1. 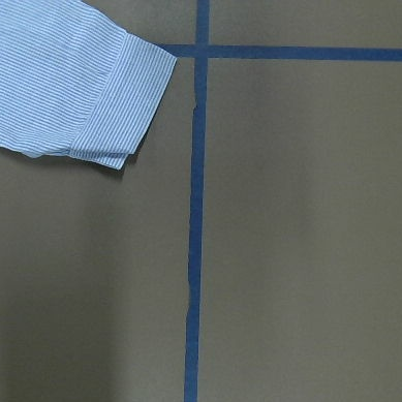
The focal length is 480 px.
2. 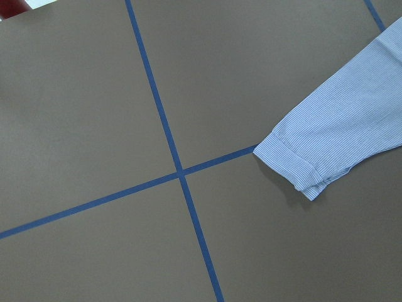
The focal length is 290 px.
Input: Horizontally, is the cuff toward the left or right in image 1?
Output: Left
